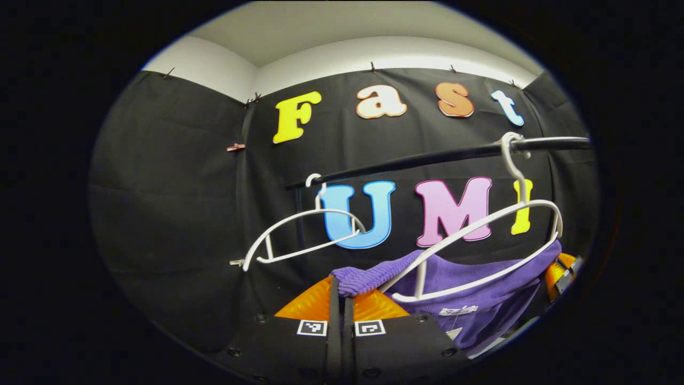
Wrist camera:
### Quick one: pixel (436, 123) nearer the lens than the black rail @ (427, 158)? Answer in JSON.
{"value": false}

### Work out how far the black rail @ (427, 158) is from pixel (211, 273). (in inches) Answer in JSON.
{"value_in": 39.9}

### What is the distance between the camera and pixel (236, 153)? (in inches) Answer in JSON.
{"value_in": 33.5}

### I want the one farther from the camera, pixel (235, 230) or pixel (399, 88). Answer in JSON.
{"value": "pixel (235, 230)"}

